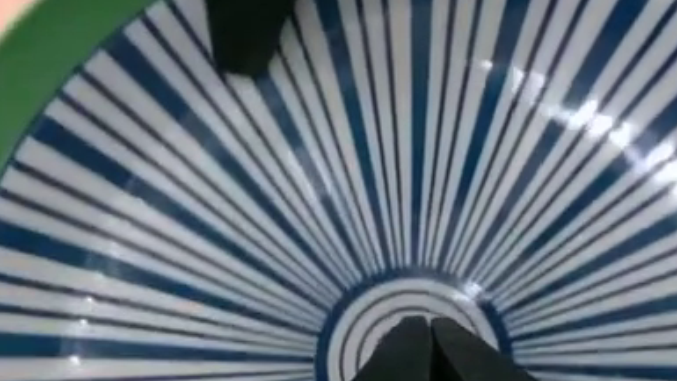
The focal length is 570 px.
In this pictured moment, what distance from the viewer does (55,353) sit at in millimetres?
146

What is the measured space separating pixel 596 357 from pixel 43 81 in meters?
0.151

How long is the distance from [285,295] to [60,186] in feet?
0.215

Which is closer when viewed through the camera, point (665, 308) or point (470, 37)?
point (665, 308)

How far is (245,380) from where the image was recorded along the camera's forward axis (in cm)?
14.2

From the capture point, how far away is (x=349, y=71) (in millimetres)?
153

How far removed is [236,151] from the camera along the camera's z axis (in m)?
0.156

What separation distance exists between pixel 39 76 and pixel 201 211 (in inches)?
2.04

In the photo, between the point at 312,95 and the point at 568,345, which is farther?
the point at 312,95

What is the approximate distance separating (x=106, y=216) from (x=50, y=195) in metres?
0.015

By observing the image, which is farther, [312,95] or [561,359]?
[312,95]

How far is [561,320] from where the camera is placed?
0.422 ft

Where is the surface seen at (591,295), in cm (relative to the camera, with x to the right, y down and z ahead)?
(6.0, 2.5, 12.9)

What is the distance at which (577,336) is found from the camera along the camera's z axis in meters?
0.126

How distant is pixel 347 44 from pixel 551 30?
52 millimetres

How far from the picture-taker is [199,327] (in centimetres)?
14.7

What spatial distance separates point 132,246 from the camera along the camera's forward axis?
15.4 cm

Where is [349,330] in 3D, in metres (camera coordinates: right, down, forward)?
(0.003, 0.036, 0.142)

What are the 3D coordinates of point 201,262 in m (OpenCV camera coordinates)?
(-0.036, 0.019, 0.152)

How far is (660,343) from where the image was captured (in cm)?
12.1

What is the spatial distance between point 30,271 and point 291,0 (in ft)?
0.312
